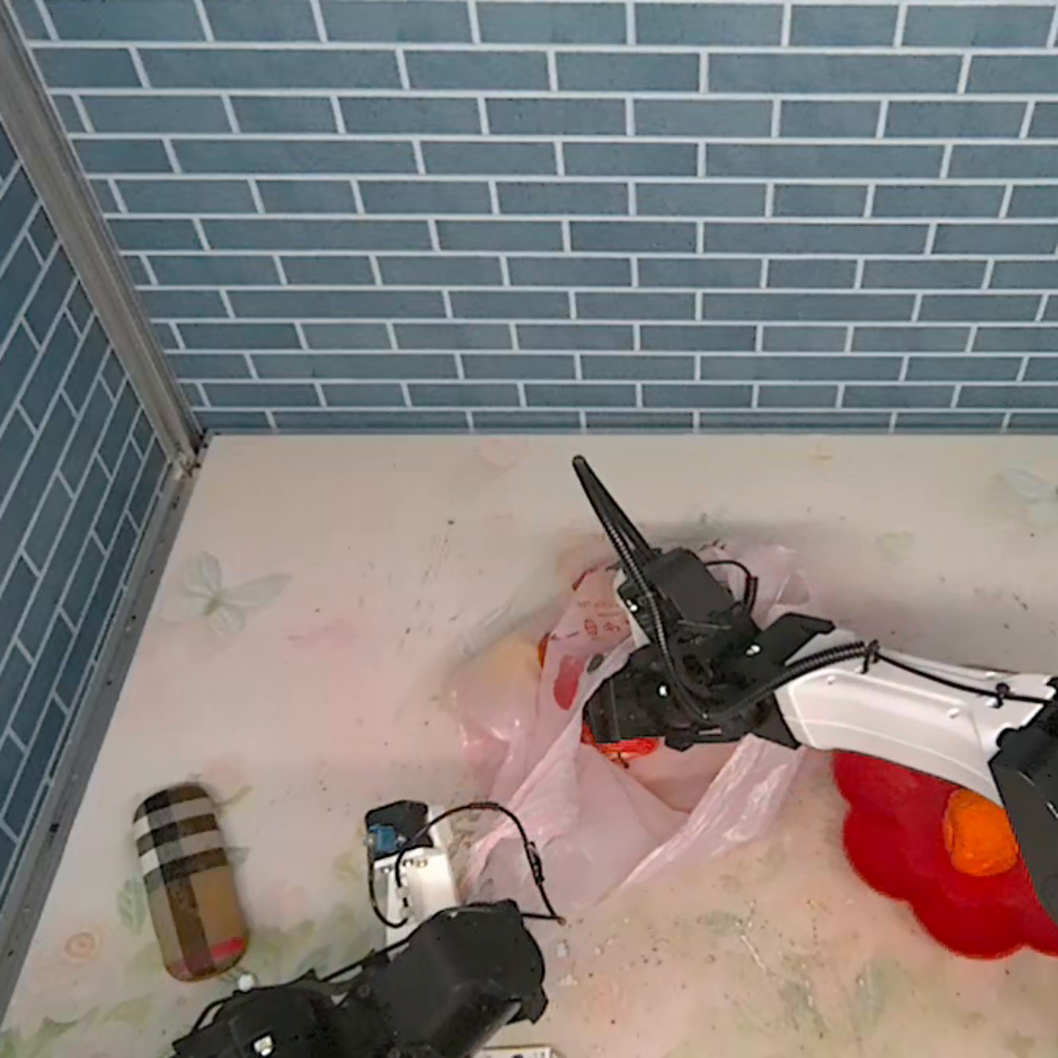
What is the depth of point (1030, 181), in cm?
103.9
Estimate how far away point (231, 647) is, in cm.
106.9
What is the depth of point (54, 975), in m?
0.879
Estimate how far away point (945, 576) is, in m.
1.123
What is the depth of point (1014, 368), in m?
1.203
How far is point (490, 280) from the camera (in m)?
1.119
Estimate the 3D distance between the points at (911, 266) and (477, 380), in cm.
45.9
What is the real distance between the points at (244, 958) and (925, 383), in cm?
83.5
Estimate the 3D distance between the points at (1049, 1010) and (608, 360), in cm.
72.7
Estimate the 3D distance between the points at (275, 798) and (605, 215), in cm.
58.6
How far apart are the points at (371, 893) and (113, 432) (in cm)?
68.2
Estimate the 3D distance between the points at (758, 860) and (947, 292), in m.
0.574
